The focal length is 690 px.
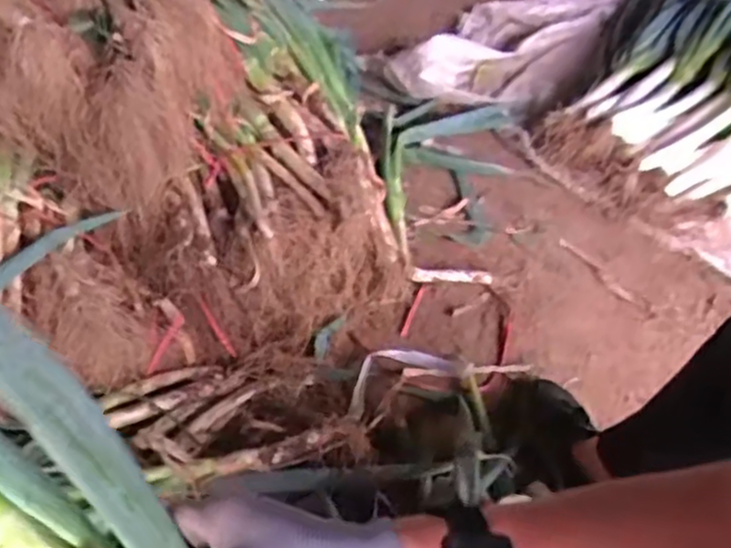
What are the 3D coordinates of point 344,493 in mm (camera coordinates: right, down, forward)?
(-27, 274, 839)

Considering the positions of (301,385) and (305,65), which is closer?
(301,385)

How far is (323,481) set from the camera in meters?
0.84

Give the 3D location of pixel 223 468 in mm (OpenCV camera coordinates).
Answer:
(-170, 233, 795)

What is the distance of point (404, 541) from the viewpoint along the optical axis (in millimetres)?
350

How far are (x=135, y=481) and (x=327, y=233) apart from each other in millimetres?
689

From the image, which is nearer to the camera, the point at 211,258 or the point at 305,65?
the point at 211,258

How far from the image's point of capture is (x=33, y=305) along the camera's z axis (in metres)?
0.86

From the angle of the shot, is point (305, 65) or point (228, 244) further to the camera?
point (305, 65)

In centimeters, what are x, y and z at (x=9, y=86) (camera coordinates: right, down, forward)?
(-45.1, -23.6, 87.1)

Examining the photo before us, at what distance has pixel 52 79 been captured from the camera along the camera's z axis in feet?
2.92

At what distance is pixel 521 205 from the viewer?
1.32 meters

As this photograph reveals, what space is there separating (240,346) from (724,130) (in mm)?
998

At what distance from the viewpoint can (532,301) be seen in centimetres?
115.2

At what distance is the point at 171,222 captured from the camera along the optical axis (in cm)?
101.0

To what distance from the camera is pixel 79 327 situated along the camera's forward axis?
34.84 inches

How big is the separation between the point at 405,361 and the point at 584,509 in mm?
706

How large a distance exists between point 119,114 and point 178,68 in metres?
0.12

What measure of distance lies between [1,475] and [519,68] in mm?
1550

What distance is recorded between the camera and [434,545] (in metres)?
0.35

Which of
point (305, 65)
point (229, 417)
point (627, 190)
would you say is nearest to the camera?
point (229, 417)

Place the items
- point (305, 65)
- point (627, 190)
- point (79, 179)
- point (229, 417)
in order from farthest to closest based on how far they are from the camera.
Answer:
point (627, 190)
point (305, 65)
point (79, 179)
point (229, 417)

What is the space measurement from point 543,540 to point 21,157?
90.1 centimetres
